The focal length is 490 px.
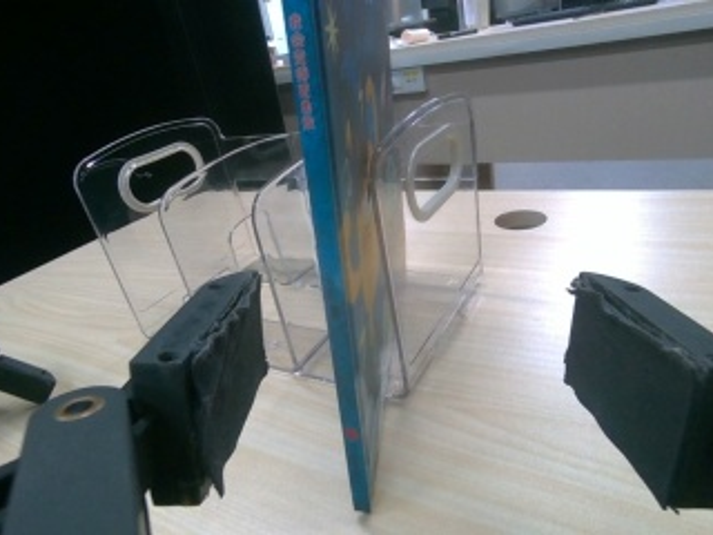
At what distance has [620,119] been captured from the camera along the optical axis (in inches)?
56.70

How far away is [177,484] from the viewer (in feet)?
0.236

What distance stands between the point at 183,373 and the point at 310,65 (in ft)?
0.303

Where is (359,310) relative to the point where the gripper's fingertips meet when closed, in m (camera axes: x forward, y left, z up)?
(0.078, 0.011, -0.010)

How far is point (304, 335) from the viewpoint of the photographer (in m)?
0.318

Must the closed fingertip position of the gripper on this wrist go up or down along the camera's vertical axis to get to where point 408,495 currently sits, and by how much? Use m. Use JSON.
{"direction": "down", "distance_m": 0.101}

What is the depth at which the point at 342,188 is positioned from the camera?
15.4cm

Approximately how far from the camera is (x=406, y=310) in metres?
0.367

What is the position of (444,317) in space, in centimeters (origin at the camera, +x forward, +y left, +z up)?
(34.7, -6.3, -3.6)

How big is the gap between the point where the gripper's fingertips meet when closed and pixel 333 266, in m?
0.050

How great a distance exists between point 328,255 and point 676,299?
27.6 cm

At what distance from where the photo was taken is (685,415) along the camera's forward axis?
0.219 ft

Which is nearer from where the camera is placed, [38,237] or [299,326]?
[299,326]

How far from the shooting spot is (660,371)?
0.072 meters

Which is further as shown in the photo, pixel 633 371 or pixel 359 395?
pixel 359 395

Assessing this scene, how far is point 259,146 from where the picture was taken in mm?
381

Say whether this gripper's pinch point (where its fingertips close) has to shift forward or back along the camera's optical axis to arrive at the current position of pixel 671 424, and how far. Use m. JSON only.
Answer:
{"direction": "back", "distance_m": 0.042}

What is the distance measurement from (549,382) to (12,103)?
1436mm

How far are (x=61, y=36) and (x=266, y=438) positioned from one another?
1456mm

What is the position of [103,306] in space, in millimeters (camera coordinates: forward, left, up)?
(474, 244, -38)

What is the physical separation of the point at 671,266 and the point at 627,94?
1.296 meters

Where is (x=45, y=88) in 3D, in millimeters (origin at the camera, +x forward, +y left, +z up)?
(1289, 816, 472)

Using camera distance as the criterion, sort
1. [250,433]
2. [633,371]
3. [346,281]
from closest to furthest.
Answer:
[633,371], [346,281], [250,433]

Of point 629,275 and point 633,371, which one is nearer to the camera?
point 633,371

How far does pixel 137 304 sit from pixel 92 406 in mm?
349

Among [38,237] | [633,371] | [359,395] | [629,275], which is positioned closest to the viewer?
[633,371]

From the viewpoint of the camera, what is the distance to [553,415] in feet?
0.823
